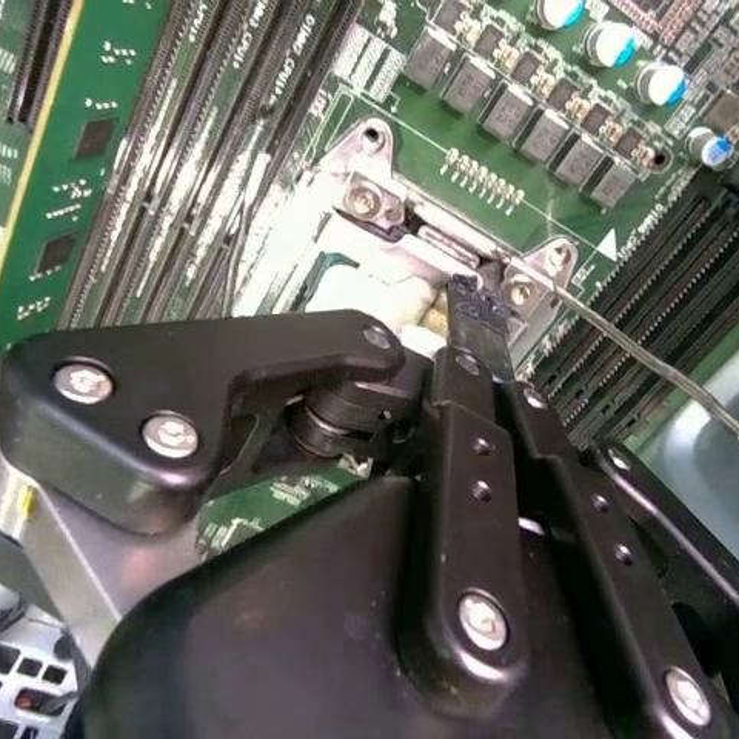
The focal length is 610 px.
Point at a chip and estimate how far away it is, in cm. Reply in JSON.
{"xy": [548, 131], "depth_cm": 13.6}
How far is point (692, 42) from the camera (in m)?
0.133
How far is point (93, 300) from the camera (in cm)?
15.9
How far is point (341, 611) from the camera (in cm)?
6.4
